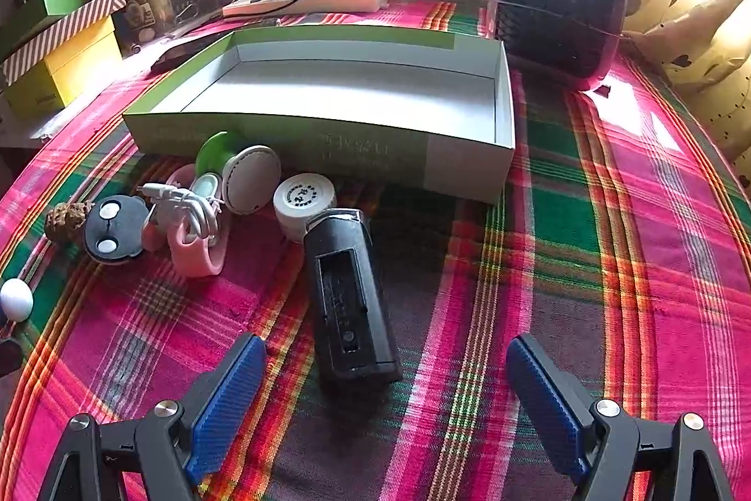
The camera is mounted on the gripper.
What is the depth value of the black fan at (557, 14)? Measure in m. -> About 0.196 m.
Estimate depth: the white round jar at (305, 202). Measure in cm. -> Roughly 13.7 cm.
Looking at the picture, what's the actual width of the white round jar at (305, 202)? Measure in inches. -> Approximately 1.1 in.
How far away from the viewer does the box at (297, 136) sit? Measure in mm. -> Roughly 154 mm from the viewpoint.
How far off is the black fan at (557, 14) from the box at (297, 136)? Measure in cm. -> Approximately 22.5 cm.
